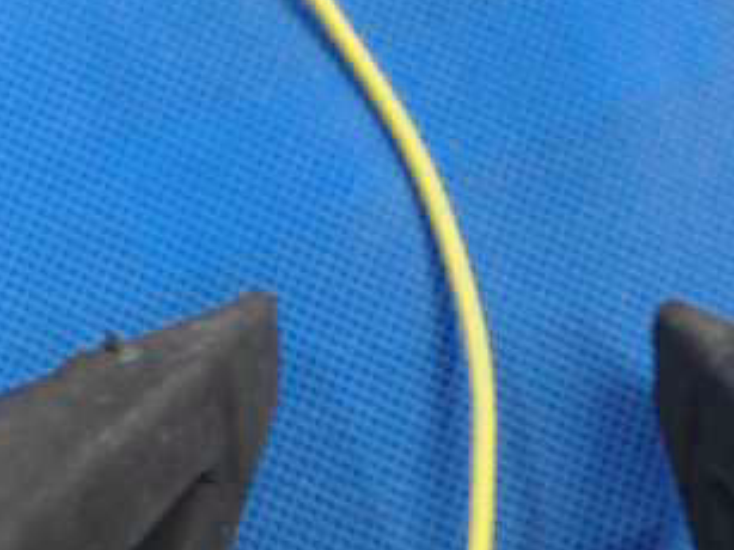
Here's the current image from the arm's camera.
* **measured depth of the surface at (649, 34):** 162 millimeters
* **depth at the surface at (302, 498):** 147 millimeters
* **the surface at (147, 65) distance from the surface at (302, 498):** 47 millimeters
